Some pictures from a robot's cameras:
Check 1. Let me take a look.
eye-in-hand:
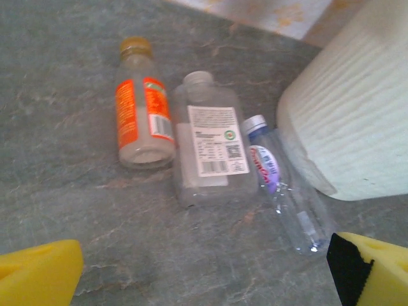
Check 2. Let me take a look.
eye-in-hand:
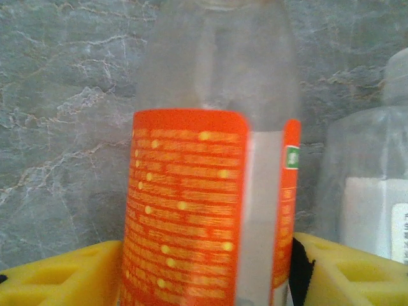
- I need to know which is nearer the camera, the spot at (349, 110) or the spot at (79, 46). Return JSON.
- {"answer": "spot at (79, 46)"}
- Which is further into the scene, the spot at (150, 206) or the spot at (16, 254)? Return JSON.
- {"answer": "spot at (16, 254)"}
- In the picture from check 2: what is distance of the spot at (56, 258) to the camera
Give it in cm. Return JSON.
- {"answer_cm": 7.5}
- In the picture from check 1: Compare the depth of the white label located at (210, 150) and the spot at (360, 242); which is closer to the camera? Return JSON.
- {"answer": "spot at (360, 242)"}
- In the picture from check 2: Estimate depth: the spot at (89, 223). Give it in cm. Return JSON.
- {"answer_cm": 11.2}
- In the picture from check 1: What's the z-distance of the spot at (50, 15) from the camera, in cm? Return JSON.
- {"answer_cm": 32.3}
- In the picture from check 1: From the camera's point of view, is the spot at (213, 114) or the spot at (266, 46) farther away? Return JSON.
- {"answer": "spot at (266, 46)"}
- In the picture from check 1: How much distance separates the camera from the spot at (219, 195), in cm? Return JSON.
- {"answer_cm": 26.4}
